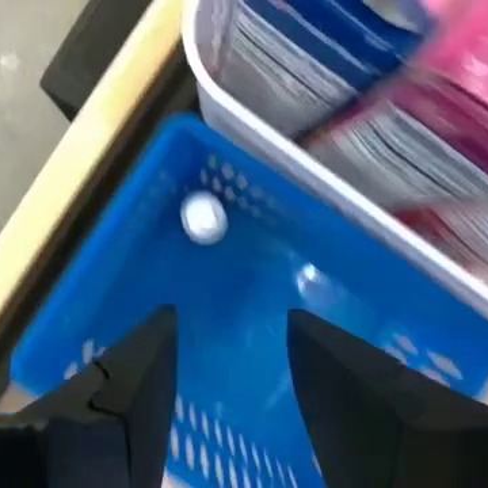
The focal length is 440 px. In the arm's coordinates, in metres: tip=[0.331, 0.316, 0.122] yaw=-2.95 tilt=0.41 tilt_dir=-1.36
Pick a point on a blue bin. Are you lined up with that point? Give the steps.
Blue bin: pixel (224, 319)
Going straight down, the gripper lands at: (217, 301)
Error right in the picture ≈ 0.003 m
Error up in the picture ≈ -0.009 m
Picture right, in the arm's axes = (cos(yaw), sin(yaw)) = (cos(-2.95), sin(-2.95)) = (-0.982, -0.190)
Picture up, in the arm's axes = (-sin(yaw), cos(yaw)) = (0.190, -0.982)
Move = error right * picture right + error up * picture up = 0.003 * (-0.982, -0.190) + (-0.009) * (0.190, -0.982) = (-0.005, 0.008) m
Goal = tip + move = (0.331, 0.316) + (-0.005, 0.008) = (0.326, 0.324) m
Length of the move = sqrt((-0.005)^2 + 0.008^2) = 0.009 m
Lined up (within 0.02 m)? 0.009 < 0.02, so yes
